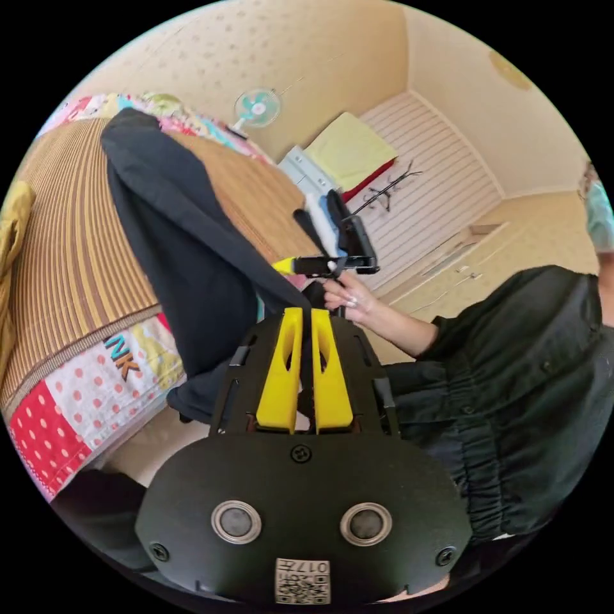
dist the spot at pixel column 289, row 154 to the spot at pixel column 442, row 225 (meters) = 2.6
the spot at pixel column 265, row 235 observed depth (meters) = 0.6
straight-line distance the spot at pixel column 170, row 356 to the spot at pixel column 265, row 235 (meters) = 0.5
